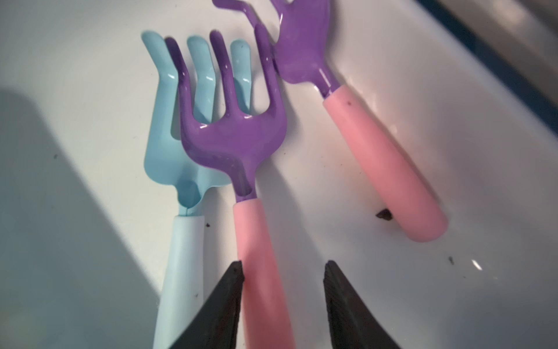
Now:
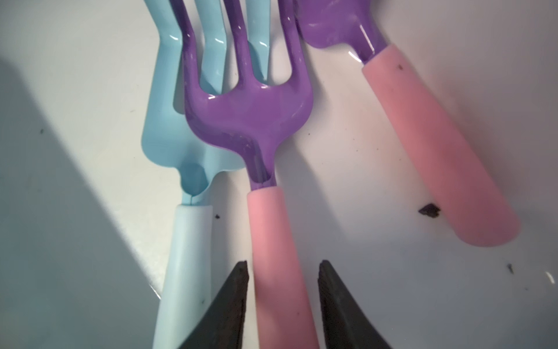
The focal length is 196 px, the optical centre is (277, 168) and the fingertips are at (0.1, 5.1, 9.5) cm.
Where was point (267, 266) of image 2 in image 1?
[251, 265]
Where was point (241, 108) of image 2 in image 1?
[228, 134]
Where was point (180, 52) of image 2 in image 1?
[176, 88]
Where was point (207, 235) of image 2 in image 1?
[200, 240]
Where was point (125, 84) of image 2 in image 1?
[128, 114]
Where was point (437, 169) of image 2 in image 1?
[386, 181]
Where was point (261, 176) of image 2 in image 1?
[245, 191]
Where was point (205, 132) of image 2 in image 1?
[198, 155]
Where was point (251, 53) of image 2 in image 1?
[236, 88]
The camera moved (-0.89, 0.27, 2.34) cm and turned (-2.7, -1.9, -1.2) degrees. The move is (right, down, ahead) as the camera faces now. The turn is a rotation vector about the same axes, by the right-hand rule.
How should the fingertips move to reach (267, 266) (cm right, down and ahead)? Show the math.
Same point in image 1: (251, 265)
Lens distortion: small, but non-square pixels can throw off triangulation
Depth by eye ≈ 8.4 cm
Right of the camera ≈ -0.4 cm
Down from the camera ≈ 3.9 cm
From the fingertips = (right, down, depth) − fingertips = (-0.4, 3.9, 8.4) − (0.1, 5.1, 9.5) = (-0.5, -1.2, -1.1) cm
Between the fingers? maybe
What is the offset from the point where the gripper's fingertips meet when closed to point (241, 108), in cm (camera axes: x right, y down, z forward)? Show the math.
Same point in image 1: (228, 134)
Lens distortion: small, but non-square pixels can throw off triangulation
Depth by eye ≈ 10.5 cm
Right of the camera ≈ -2.0 cm
Down from the camera ≈ -3.0 cm
From the fingertips = (right, down, depth) − fingertips = (-2.0, -3.0, 10.5) − (0.1, 5.1, 9.5) = (-2.1, -8.1, 1.0) cm
Between the fingers? no
